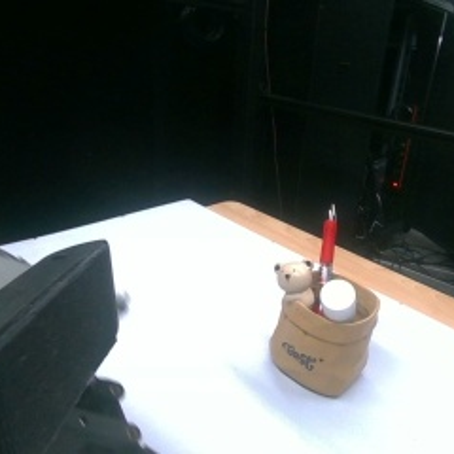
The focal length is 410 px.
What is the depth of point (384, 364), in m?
0.38
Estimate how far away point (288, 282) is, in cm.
31.7
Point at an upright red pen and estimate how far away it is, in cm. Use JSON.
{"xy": [328, 244], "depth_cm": 35.9}
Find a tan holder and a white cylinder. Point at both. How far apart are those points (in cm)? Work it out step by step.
Tan holder: at (324, 343), depth ~ 31.3 cm
White cylinder: at (339, 301), depth ~ 29.3 cm
Offset across the image ~ 3.6 cm
Depth offset = 31.3 - 29.3 = 2.0 cm
Straight-line distance = sqrt(offset across the image**2 + depth offset**2) = sqrt(3.6**2 + 2.0**2) = 4.1 cm
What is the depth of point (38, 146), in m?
1.13
